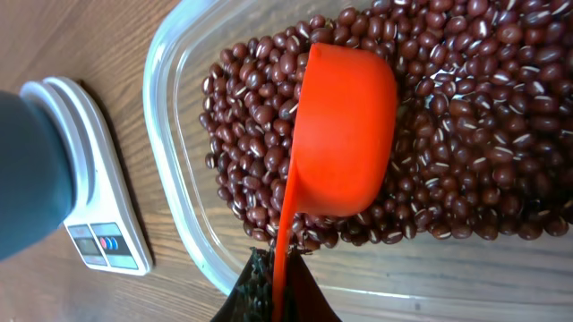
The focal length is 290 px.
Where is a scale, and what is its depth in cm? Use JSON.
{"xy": [102, 226], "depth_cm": 30.1}
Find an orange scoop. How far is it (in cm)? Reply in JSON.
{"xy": [349, 99], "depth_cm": 9.1}
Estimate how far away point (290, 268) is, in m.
0.078
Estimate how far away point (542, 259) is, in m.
0.117
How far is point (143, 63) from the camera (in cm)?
23.8
